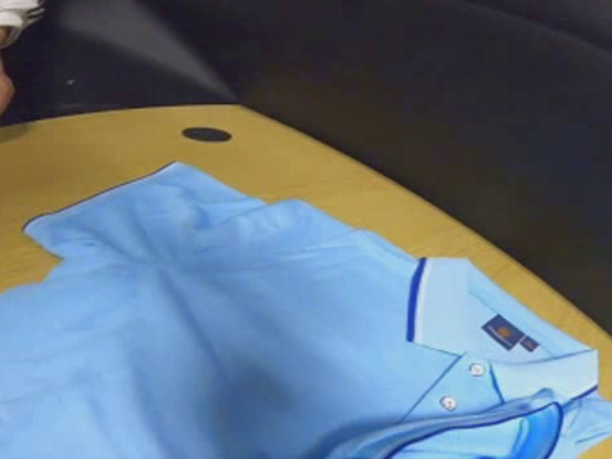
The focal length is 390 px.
Please determine whether the surface at (305, 86) is closer to the camera than the surface at (607, 266).
[A] Yes
[B] No
Answer: B
So how far away from us is the surface at (48, 440) in this picture?
[A] 28.6 in
[B] 8.4 in
[C] 4.5 in
[D] 15.5 in
Answer: C
What's the range from the camera to the surface at (72, 454)?
[A] 4.5 in
[B] 6.6 in
[C] 3.0 in
Answer: A
What is the distance between the camera and the surface at (581, 143)?
[A] 43.0 in
[B] 21.1 in
[C] 10.4 in
Answer: C
In this picture, how far from the camera is the surface at (566, 273)?
[A] 12.9 in
[B] 53.6 in
[C] 20.7 in
[D] 33.3 in
Answer: A
What's the length of the vector from the surface at (30, 172) to the surface at (72, 454)?
[A] 13.2 in
[B] 8.0 in
Answer: A
need distance the surface at (566, 273) to the surface at (305, 86)
[A] 16.4 in
[B] 23.5 in
Answer: A
How much distance separates the camera from the surface at (30, 172)?
[A] 12.6 in
[B] 25.0 in
[C] 49.6 in
Answer: A
